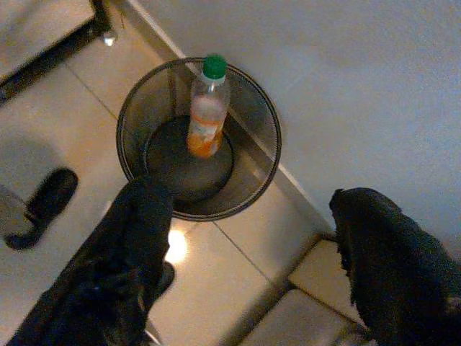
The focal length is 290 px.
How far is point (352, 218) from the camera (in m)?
0.086
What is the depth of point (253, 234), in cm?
68.1
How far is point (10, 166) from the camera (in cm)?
59.1
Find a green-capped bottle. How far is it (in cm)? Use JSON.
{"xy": [206, 109], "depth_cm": 44.4}
